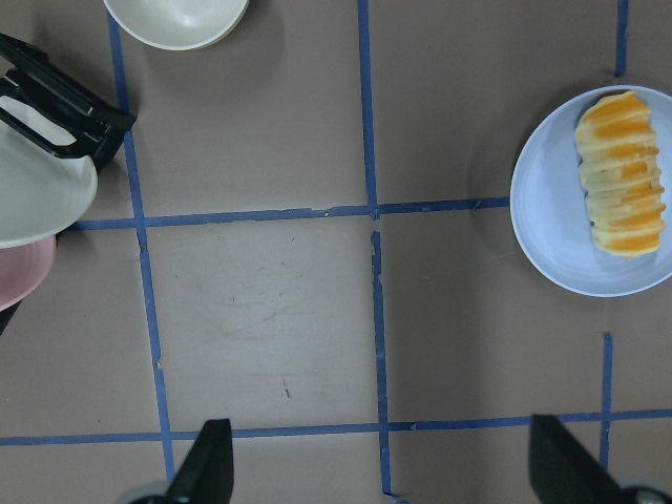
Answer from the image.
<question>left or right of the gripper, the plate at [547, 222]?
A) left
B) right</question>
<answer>B</answer>
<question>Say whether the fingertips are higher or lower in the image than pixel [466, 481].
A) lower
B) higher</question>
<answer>B</answer>
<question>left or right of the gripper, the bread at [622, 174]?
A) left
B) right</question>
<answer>B</answer>
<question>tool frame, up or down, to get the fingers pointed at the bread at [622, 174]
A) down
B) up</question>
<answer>B</answer>
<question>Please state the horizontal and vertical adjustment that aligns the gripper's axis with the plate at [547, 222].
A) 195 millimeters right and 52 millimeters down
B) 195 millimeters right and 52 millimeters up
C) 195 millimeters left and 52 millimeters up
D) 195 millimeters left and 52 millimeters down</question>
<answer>B</answer>
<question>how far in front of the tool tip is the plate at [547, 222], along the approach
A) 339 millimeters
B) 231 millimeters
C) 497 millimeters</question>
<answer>A</answer>
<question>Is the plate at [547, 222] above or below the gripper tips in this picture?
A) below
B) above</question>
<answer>B</answer>
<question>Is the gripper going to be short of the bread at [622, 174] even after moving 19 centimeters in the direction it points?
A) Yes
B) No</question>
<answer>A</answer>
